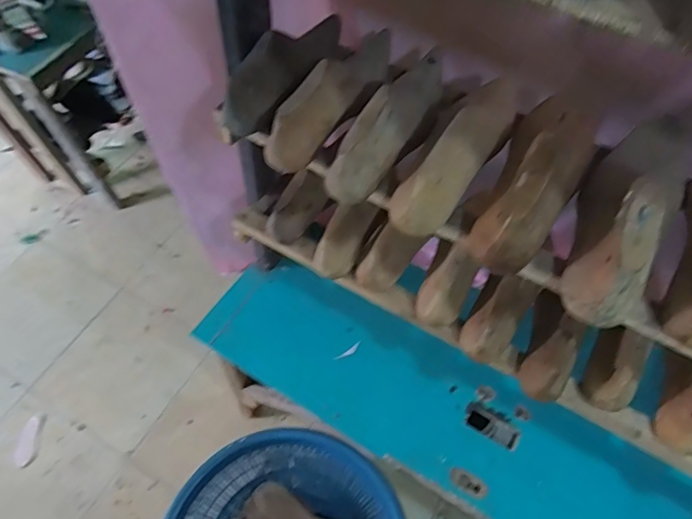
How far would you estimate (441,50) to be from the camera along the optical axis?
616 mm

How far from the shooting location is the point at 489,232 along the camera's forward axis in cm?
42.6

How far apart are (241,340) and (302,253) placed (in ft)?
0.980

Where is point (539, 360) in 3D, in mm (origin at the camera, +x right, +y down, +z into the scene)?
(232, 121, 583)

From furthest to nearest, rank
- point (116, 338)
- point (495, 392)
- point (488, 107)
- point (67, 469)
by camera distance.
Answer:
point (116, 338) → point (67, 469) → point (495, 392) → point (488, 107)

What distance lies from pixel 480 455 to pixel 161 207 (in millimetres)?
1469

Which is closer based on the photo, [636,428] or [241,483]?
[636,428]

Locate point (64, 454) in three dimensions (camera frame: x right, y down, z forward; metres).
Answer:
(-0.816, 0.566, 1.412)

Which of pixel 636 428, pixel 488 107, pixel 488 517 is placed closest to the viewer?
pixel 488 107

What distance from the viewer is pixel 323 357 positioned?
89.4 centimetres

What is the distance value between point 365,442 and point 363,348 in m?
0.162

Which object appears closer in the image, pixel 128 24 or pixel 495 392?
pixel 128 24

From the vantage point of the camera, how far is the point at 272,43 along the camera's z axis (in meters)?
0.539

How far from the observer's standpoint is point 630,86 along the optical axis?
2.087 feet

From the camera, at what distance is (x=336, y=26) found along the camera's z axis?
654mm

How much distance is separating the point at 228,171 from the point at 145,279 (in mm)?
1034

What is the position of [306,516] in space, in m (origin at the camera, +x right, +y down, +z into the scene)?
(-0.070, 0.456, 0.861)

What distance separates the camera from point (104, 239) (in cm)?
179.5

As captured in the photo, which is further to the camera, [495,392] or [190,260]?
[190,260]

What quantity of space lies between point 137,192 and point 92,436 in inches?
36.08

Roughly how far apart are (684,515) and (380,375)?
49.4 cm

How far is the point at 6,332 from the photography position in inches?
63.29

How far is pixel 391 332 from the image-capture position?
890 mm
